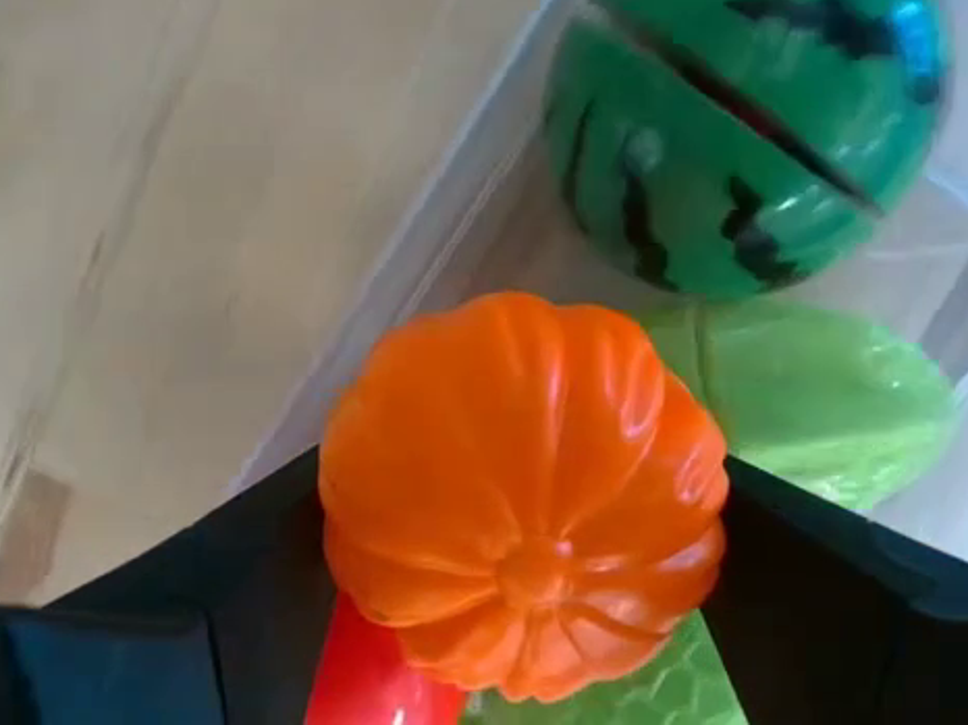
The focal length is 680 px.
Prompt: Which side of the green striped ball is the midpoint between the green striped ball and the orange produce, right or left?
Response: Left.

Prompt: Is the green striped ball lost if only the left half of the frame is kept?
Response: Yes.

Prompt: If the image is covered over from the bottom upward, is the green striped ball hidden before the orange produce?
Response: No.

